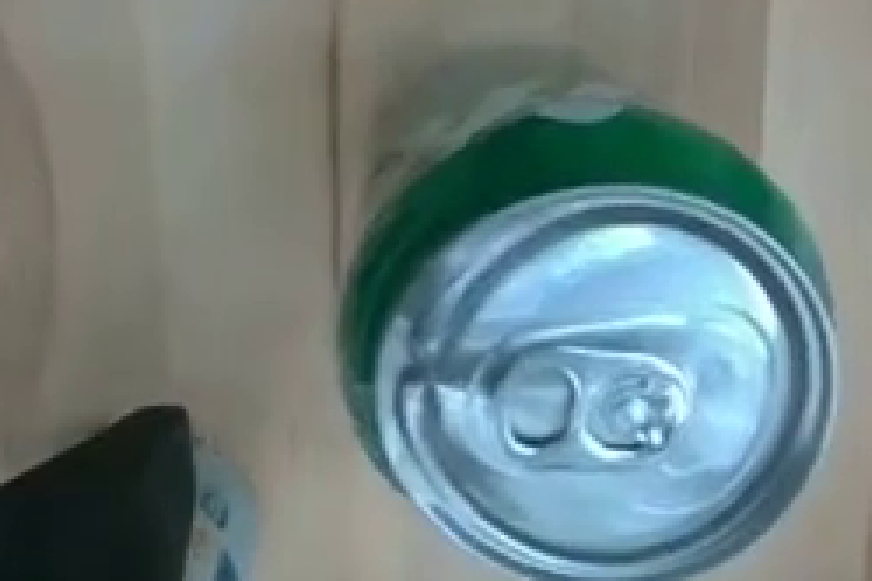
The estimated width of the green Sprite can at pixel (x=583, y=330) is 6.2 centimeters.
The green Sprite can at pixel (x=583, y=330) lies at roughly 13.2 centimeters from the camera.
